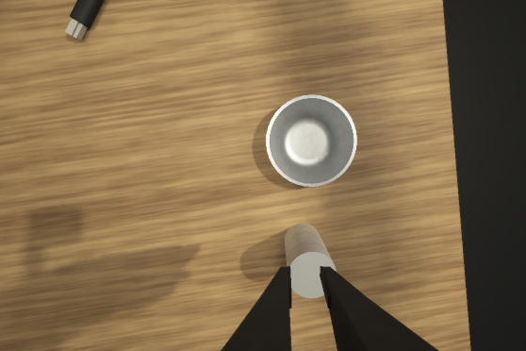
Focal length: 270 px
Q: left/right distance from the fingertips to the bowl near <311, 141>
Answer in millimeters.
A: 19 mm right
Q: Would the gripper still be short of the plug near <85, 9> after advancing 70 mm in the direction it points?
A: Yes
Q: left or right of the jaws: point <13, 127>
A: Left
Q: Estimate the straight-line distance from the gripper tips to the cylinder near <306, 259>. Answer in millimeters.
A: 92 mm
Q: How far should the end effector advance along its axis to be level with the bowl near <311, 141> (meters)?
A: 0.17 m
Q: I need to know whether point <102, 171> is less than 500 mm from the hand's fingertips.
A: Yes
